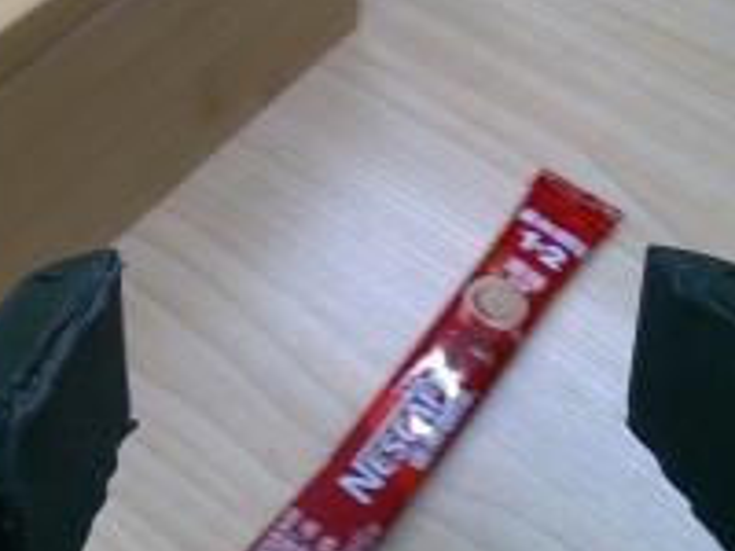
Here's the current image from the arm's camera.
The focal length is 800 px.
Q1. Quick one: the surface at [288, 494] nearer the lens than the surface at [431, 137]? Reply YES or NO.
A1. YES

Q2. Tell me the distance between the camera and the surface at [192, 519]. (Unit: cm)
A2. ~19.6 centimetres

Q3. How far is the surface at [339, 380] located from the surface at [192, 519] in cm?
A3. ~5.1 centimetres

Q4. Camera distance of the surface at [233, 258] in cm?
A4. ~23.2 centimetres

